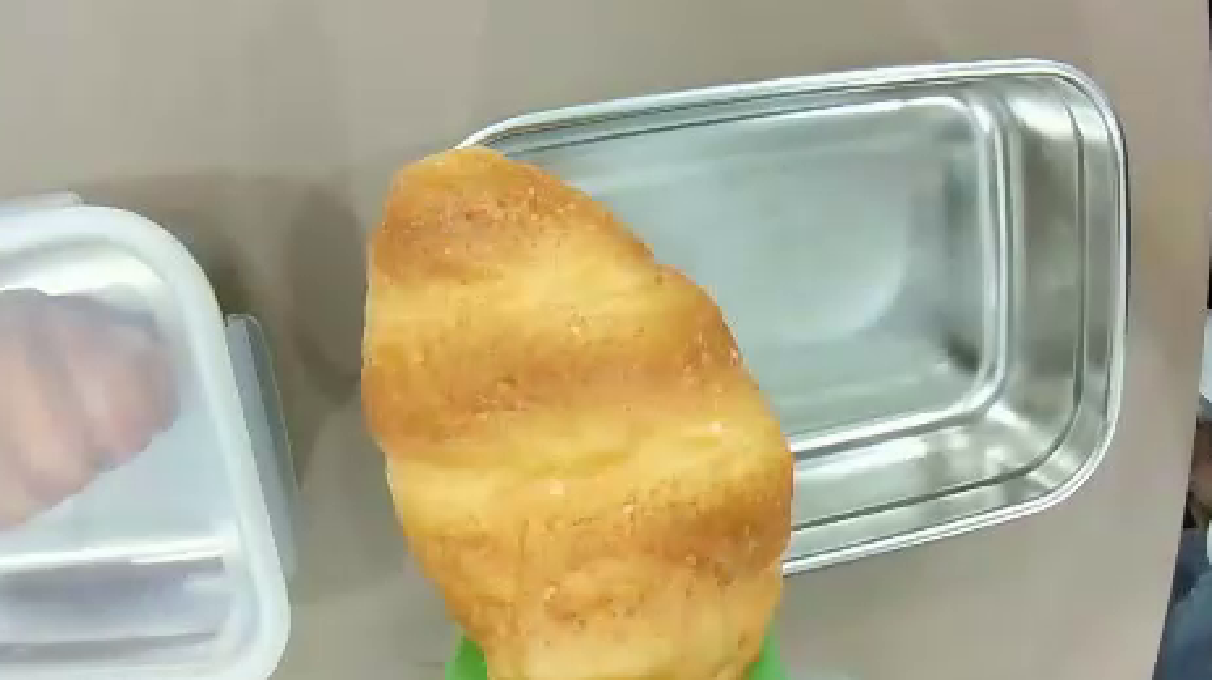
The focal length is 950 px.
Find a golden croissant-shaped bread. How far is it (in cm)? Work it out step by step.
Position in the image: (574, 425)
Edge pixels: (439, 583), (788, 456)
Apparent size = √((788 - 439)² + (583 - 456)²) = 371 px
Physical size ≈ 4.5 cm
Distance = focal length · physical size / apparent size = 950 · 4.5 / 371 = 11.5 cm
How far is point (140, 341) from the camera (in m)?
0.25
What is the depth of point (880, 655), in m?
0.33
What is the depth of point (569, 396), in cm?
10.6
